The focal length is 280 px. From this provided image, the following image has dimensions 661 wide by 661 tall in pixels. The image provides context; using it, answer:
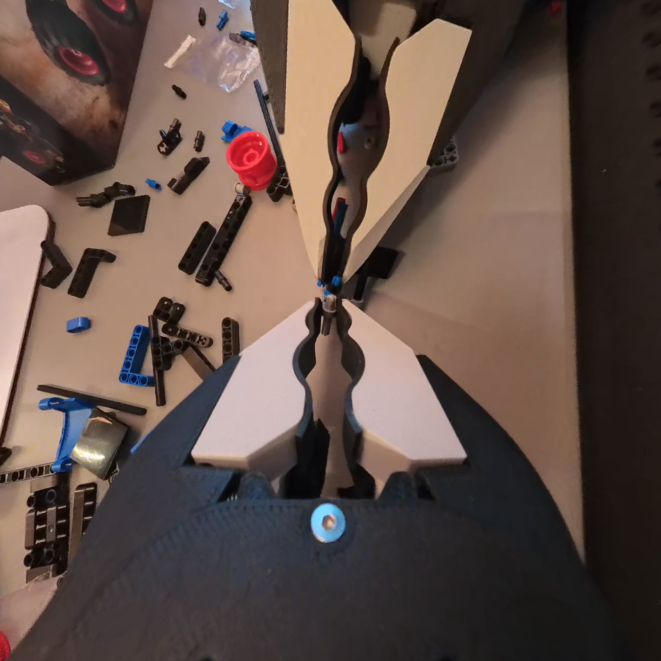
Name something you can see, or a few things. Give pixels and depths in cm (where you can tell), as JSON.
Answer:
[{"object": "blue angled beam", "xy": [134, 357], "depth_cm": 18.3}, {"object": "small pin", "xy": [326, 319]}, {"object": "small black assembly", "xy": [336, 247], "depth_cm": 14.1}, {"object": "red hub", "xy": [250, 159], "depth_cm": 19.5}]

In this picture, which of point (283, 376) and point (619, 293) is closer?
point (283, 376)

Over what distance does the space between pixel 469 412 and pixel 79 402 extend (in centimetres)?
22.7

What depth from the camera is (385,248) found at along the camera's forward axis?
6.48 inches

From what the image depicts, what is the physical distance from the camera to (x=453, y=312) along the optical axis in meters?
0.152

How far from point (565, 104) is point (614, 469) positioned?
0.198m

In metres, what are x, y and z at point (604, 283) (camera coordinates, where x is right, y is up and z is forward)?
(0.126, 0.021, 0.127)

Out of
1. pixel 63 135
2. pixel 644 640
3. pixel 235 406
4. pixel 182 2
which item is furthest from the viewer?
pixel 182 2

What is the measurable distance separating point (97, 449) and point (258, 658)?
18.9 cm

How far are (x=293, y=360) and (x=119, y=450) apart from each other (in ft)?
0.496

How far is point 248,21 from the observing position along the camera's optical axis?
0.247 meters

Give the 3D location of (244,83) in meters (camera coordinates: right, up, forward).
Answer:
(-0.071, 0.205, 0.230)

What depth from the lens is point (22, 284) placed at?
230 mm

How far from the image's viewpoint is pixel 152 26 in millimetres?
279

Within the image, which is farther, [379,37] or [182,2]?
[182,2]

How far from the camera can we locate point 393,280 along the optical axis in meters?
0.163

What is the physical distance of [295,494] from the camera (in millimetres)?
142

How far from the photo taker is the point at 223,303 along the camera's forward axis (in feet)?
0.610
